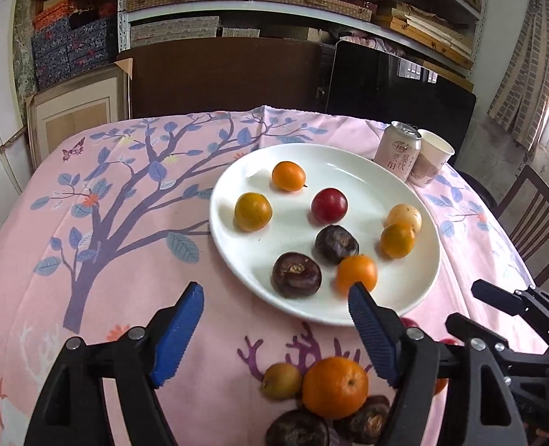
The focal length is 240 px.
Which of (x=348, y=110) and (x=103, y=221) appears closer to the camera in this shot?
(x=103, y=221)

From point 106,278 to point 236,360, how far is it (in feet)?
0.480

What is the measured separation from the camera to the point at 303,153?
0.320m

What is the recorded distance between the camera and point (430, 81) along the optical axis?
33.04 inches

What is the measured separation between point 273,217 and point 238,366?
15.6 centimetres

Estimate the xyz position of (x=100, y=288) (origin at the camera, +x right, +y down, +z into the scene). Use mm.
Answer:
(-166, 62, 176)

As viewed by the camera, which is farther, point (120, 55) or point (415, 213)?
point (120, 55)

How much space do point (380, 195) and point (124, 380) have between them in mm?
326

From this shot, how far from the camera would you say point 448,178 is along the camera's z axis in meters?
0.374

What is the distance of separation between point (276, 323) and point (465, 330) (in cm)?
14.8

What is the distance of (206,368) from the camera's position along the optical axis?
150 millimetres

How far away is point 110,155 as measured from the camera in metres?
0.315

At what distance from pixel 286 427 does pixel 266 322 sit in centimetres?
8.9

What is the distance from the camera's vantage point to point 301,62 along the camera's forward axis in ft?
2.790

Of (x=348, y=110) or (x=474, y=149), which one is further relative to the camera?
(x=474, y=149)

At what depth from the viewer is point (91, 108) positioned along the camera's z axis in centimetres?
71.3

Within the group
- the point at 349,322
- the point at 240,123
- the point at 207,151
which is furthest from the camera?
the point at 240,123

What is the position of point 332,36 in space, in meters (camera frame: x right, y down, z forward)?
(0.286, -0.929, 0.888)

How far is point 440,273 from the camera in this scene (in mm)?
232

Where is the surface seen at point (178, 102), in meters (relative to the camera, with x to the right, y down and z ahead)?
(-0.415, -0.521, 0.873)

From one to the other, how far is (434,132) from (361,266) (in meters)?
1.320

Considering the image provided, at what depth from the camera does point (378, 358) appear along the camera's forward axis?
7.4 centimetres

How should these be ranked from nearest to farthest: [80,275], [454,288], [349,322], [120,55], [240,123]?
1. [349,322]
2. [80,275]
3. [454,288]
4. [240,123]
5. [120,55]
